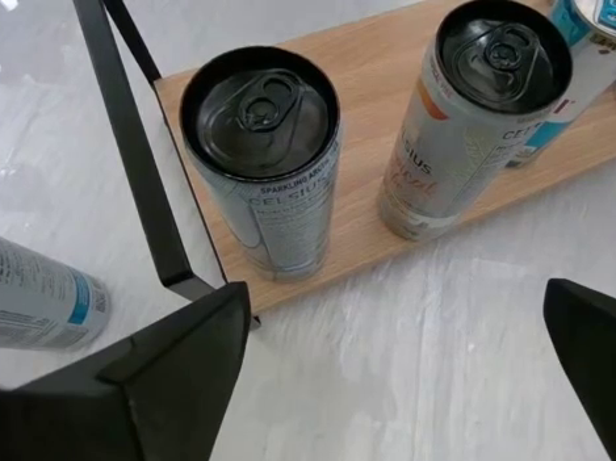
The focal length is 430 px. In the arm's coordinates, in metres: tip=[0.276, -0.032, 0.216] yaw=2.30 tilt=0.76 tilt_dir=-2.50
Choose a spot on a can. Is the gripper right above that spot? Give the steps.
Can: at (19, 301)
Where the gripper would land: (347, 378)
Gap right in the image ≈ -0.174 m
Gap up in the image ≈ 0.026 m
Image right, in the arm's axes = (cos(yaw), sin(yaw)) = (cos(2.30), sin(2.30)) = (-0.666, 0.746)
Image up, in the arm's axes = (-sin(yaw), cos(yaw)) = (-0.746, -0.666)
Move = gap right × image right + gap up × image up = -0.174 × (-0.666, 0.746) + 0.026 × (-0.746, -0.666) = (0.096, -0.147) m
Target = tip + move = (0.276, -0.032) + (0.096, -0.147) = (0.372, -0.179) m
Distance to move = √(0.096² + (-0.147)²) = 0.176 m
Lined up (within 0.02 m)? 0.176 ≥ 0.02, so no
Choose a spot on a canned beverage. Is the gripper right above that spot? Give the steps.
Canned beverage: at (260, 117)
Where the gripper would land: (347, 378)
Gap right in the image ≈ -0.043 m
Gap up in the image ≈ 0.069 m
Image right, in the arm's axes = (cos(yaw), sin(yaw)) = (cos(2.30), sin(2.30)) = (-0.666, 0.746)
Image up, in the arm's axes = (-sin(yaw), cos(yaw)) = (-0.746, -0.666)
Move = gap right × image right + gap up × image up = -0.043 × (-0.666, 0.746) + 0.069 × (-0.746, -0.666) = (-0.023, -0.078) m
Target = tip + move = (0.276, -0.032) + (-0.023, -0.078) = (0.253, -0.110) m
Distance to move = √((-0.023)² + (-0.078)²) = 0.081 m
Lined up (within 0.02 m)? 0.081 ≥ 0.02, so no
